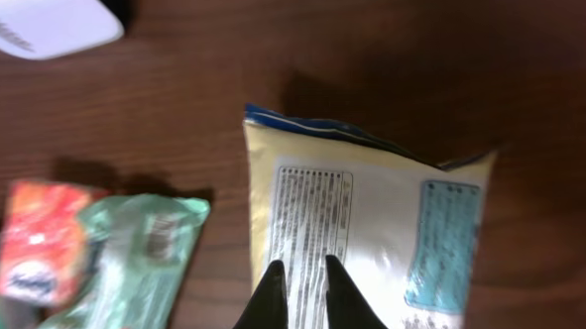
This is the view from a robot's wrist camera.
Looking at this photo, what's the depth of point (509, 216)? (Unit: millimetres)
It's roughly 186mm from the lens.
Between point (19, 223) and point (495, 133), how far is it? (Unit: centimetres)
29.9cm
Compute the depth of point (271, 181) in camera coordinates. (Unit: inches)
Around 5.4in.
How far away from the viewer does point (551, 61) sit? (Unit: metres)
0.190m.
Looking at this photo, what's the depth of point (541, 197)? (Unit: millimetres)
It's about 185mm away.
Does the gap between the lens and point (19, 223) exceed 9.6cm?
yes
